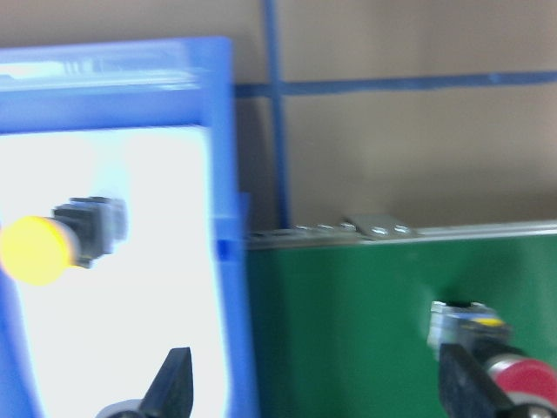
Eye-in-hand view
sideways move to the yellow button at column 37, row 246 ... left: 6 inches
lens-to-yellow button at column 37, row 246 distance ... 8 inches
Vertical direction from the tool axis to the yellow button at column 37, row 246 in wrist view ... up
